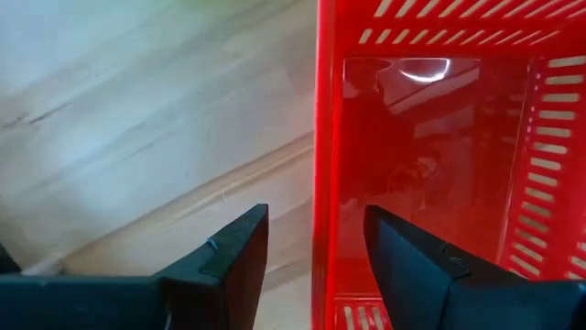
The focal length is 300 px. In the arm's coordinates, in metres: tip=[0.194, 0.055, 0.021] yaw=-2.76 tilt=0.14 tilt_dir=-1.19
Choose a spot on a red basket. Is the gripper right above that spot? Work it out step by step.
Red basket: pixel (450, 145)
Where the gripper would land: (315, 187)
Gap right in the picture ≈ 0.067 m
Gap up in the picture ≈ 0.022 m
Picture right, in the arm's axes = (cos(yaw), sin(yaw)) = (cos(-2.76), sin(-2.76)) = (-0.928, -0.372)
Picture up, in the arm's axes = (-sin(yaw), cos(yaw)) = (0.372, -0.928)
Move = gap right · picture right + gap up · picture up = 0.067 · (-0.928, -0.372) + 0.022 · (0.372, -0.928) = (-0.054, -0.045) m
Goal = tip + move = (0.194, 0.055) + (-0.054, -0.045) = (0.140, 0.010) m
Length of the move = √((-0.054)² + (-0.045)²) = 0.070 m
Lined up (within 0.02 m)? 0.070 ≥ 0.02, so no
